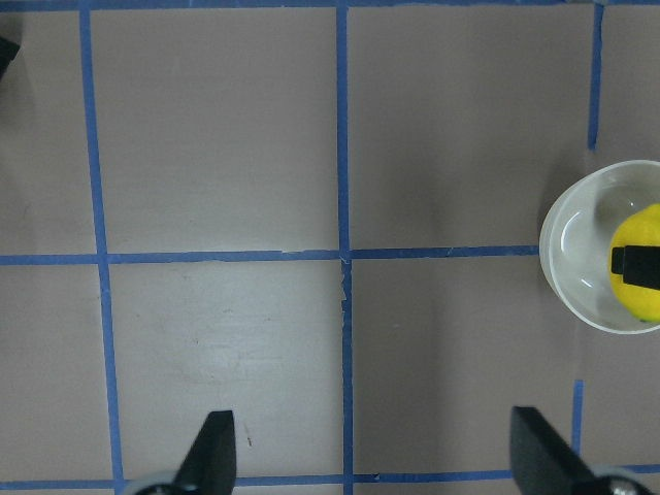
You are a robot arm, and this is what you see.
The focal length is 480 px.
The camera is separated from the spot at pixel (278, 419) by 19.5 inches.
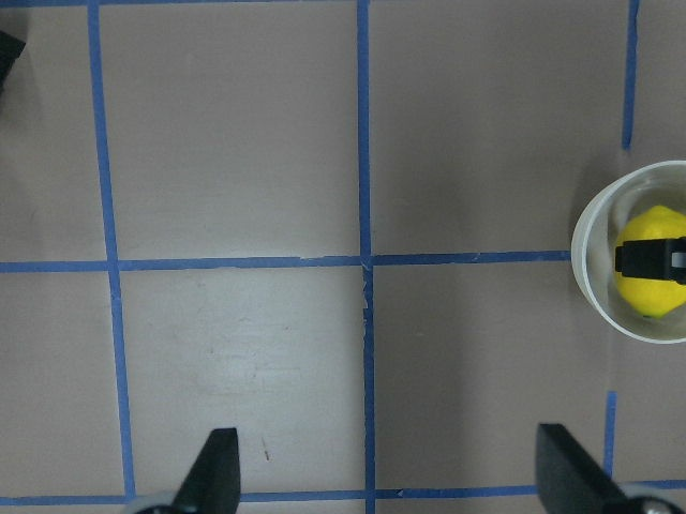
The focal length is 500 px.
The camera is separated from the spot at pixel (149, 484) by 19.6 inches.
